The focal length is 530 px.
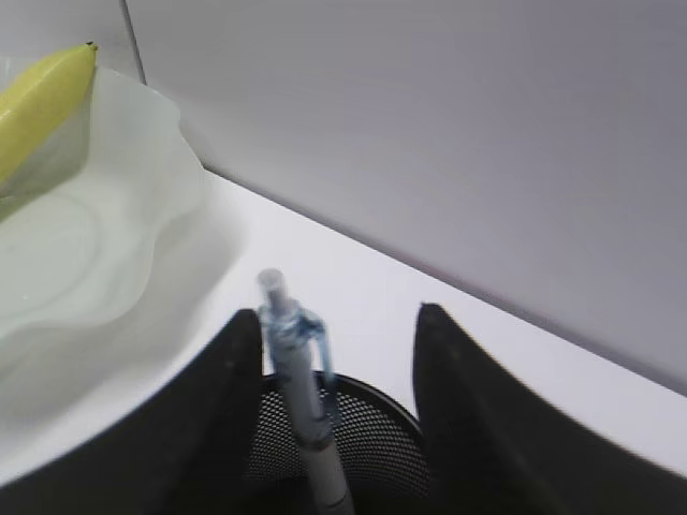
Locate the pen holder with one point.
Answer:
[354, 440]

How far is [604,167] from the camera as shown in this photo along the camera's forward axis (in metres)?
0.212

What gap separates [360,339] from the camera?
269mm

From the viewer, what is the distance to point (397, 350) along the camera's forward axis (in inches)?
10.50

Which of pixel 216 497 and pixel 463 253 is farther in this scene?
pixel 463 253

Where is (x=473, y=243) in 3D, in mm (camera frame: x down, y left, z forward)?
(2, -66, 273)

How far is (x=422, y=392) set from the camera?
0.364 ft

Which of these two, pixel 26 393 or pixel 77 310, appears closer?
pixel 26 393

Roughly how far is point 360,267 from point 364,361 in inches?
2.28

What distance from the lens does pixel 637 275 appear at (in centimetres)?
23.8

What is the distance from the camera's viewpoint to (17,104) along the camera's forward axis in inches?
11.38

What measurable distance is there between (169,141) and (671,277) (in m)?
0.254

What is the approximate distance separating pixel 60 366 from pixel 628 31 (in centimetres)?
27.0

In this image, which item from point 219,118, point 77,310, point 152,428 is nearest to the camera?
point 152,428

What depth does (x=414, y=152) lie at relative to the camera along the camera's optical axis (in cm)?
25.3

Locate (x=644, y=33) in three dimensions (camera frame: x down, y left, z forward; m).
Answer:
(-0.067, -0.098, 0.175)

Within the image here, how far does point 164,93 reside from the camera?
0.319 metres

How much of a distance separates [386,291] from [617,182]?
0.126m
